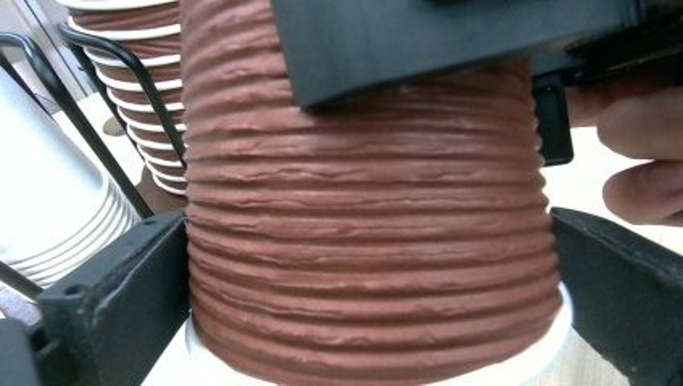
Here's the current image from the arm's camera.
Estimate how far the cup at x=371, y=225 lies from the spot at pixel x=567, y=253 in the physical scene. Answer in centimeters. approx. 6.0 centimeters
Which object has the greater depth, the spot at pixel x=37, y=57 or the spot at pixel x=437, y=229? the spot at pixel x=37, y=57
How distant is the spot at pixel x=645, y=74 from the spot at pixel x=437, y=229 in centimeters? approx. 8.8 centimeters
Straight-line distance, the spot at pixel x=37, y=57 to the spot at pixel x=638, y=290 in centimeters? approx. 21.9 centimeters
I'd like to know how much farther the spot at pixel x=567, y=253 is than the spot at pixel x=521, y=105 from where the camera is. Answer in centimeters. approx. 2.7 centimeters
